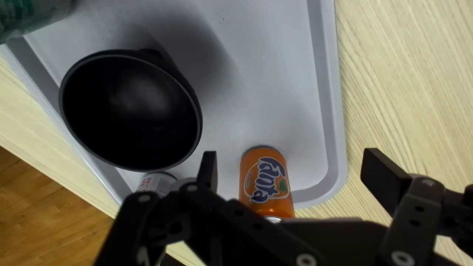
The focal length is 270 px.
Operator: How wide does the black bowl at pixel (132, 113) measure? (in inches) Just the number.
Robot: 4.8
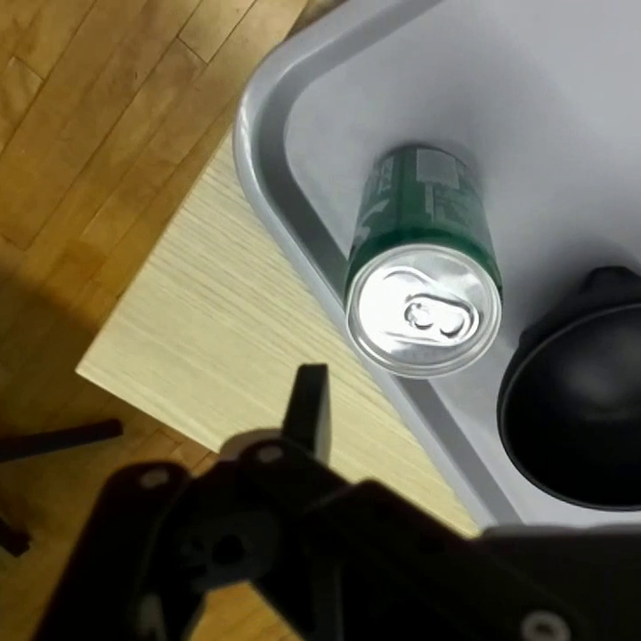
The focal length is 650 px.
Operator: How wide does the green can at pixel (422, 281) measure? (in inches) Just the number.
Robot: 1.9
